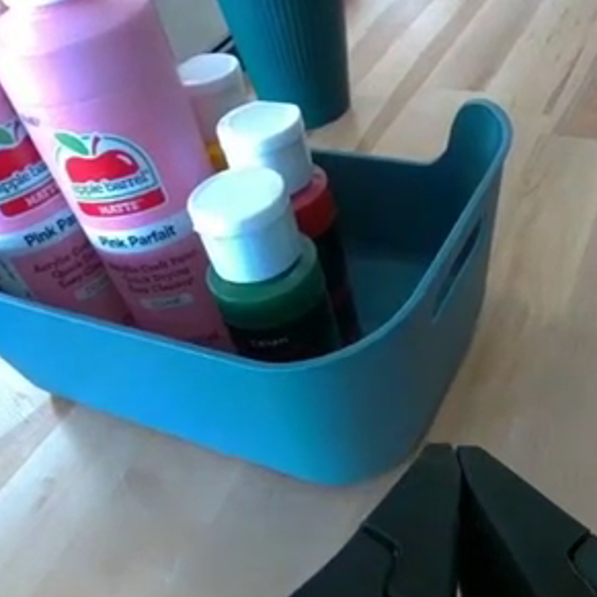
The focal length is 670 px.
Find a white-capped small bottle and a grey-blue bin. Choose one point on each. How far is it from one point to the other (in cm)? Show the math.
White-capped small bottle: pixel (265, 273), depth ≈ 18.3 cm
Grey-blue bin: pixel (325, 417), depth ≈ 18.7 cm
Difference across the image ≈ 4.3 cm
Depth difference = 18.7 - 18.3 = 0.4 cm
Straight-line distance = sqrt(difference across the image^2 + depth difference^2) = sqrt(4.3^2 + 0.4^2) = 4.3 cm
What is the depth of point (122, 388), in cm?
22.4
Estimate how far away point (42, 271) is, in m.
0.23
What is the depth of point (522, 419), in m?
0.24
